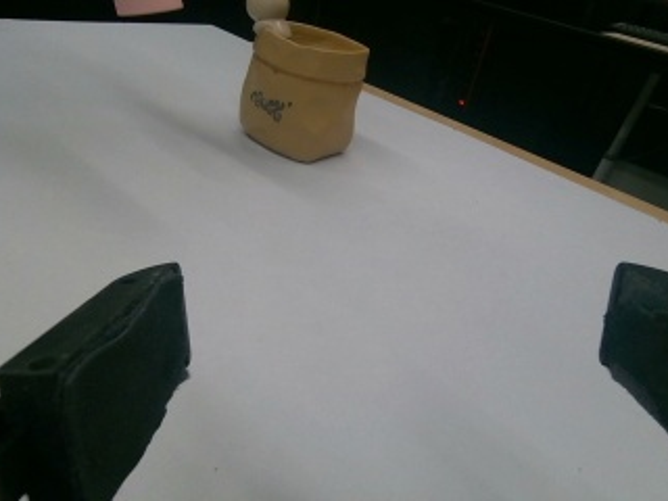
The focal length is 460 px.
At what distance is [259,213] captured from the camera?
10.10 inches

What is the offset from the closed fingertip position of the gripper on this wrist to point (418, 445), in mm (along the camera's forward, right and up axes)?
(40, 14, -59)

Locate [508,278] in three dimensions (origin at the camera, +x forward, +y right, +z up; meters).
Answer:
(0.246, 0.097, -0.016)

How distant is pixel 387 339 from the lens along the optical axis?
0.19m

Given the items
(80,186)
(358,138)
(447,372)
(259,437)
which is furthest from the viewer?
(358,138)

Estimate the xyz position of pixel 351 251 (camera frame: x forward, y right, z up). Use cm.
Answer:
(24.2, 1.0, -0.1)

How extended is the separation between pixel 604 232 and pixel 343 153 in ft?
0.66

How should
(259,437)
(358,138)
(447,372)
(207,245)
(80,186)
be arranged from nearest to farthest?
1. (259,437)
2. (447,372)
3. (207,245)
4. (80,186)
5. (358,138)

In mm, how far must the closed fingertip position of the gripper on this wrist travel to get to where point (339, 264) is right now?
119

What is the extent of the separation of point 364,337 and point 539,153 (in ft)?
5.61

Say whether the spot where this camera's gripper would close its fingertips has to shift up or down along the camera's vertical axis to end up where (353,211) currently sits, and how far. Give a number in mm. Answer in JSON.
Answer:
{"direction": "up", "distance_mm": 30}

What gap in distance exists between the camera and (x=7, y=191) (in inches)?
9.17

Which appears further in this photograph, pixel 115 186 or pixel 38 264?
pixel 115 186

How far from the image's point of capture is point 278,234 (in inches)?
9.56

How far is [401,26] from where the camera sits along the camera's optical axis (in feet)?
5.50

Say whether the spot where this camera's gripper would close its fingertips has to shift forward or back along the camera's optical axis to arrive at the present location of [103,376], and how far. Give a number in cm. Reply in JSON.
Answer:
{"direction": "back", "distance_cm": 4.8}

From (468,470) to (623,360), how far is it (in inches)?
3.39

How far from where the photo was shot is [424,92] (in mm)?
1757

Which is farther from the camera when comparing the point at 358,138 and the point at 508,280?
the point at 358,138

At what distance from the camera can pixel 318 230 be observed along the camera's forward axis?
254mm

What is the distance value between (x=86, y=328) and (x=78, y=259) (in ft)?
0.50

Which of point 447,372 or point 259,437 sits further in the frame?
point 447,372

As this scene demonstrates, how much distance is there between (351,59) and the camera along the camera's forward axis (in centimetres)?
29.2

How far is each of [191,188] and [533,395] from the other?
0.21 metres

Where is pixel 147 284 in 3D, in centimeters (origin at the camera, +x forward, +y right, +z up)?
(8.0, -3.2, -0.6)

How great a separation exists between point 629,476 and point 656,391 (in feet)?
0.37

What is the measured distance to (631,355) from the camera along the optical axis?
77mm
